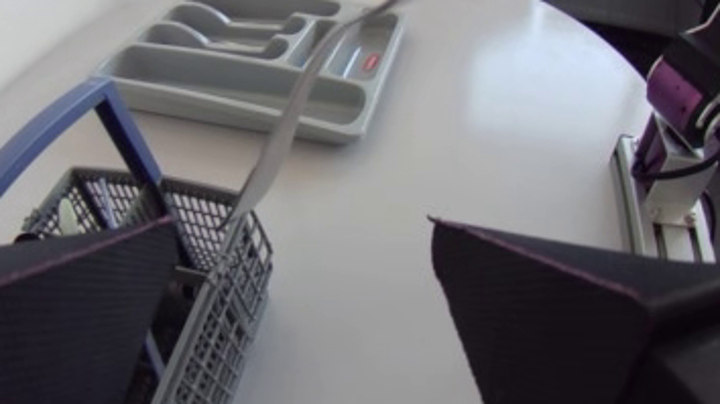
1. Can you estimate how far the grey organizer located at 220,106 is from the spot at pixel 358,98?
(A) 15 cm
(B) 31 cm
A
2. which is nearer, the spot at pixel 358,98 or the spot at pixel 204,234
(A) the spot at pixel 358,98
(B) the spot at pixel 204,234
B
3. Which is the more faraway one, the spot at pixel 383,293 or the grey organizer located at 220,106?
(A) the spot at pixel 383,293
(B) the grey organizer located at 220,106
B
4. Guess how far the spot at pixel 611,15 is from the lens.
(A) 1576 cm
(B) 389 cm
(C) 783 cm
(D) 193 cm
D
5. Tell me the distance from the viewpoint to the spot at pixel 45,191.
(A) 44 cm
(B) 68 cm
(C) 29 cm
A
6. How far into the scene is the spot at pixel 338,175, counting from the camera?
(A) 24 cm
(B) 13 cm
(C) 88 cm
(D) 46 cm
D
